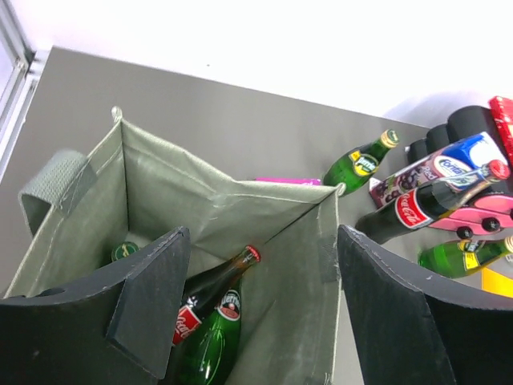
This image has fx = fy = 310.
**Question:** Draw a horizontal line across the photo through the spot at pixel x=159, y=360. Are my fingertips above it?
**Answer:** Yes.

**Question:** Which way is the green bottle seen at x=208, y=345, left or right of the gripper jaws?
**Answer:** Relative to the gripper, the green bottle seen at x=208, y=345 is on the left.

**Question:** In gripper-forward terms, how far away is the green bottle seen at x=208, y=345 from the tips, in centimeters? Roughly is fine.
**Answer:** Along where the gripper points, the separation between its tips and the green bottle seen at x=208, y=345 is 3 cm.

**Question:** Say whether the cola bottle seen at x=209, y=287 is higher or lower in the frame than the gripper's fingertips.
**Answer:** In the frame, the cola bottle seen at x=209, y=287 appears lower than the gripper's fingertips.

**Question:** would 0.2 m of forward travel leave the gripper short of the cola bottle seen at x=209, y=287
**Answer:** No

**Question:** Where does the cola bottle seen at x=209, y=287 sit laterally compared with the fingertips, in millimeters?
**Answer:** Relative to the jaws, the side-to-side position of the cola bottle seen at x=209, y=287 is 70 mm to the left.

